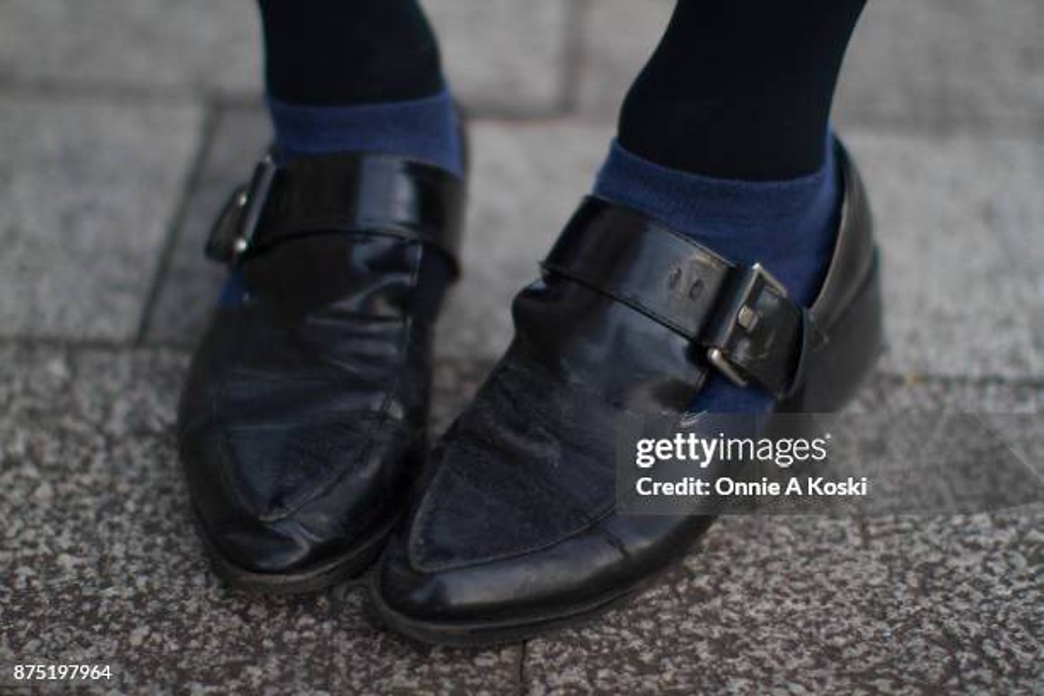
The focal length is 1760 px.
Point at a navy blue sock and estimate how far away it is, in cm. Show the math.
Pixel: (737, 232)
Endpoints: (614, 144), (812, 297)
Apparent size = sqrt((812 - 614)**2 + (297 - 144)**2) = 250 px
Actual size ~ 8.2 cm
Distance = focal length * actual size / apparent size = 1760 * 8.2 / 250 = 57.7 cm
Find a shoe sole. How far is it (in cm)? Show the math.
Pixel: (809, 400)
Endpoints: (446, 645), (881, 333)
Apparent size = sqrt((881 - 446)**2 + (645 - 333)**2) = 535 px
Actual size ~ 18.7 cm
Distance = focal length * actual size / apparent size = 1760 * 18.7 / 535 = 61.5 cm
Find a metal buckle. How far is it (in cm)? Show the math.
Pixel: (744, 319)
Endpoints: (722, 372), (765, 268)
Apparent size = sqrt((765 - 722)**2 + (372 - 268)**2) = 113 px
Actual size ~ 3.6 cm
Distance = focal length * actual size / apparent size = 1760 * 3.6 / 113 = 56.1 cm
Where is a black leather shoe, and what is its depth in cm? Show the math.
Pixel: (570, 403)
Endpoints: (386, 623), (857, 183)
Apparent size = sqrt((857 - 386)**2 + (623 - 183)**2) = 645 px
Actual size ~ 20.5 cm
Distance = focal length * actual size / apparent size = 1760 * 20.5 / 645 = 55.9 cm
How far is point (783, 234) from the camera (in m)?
0.58
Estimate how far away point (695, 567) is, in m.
0.59
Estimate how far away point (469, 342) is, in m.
0.70
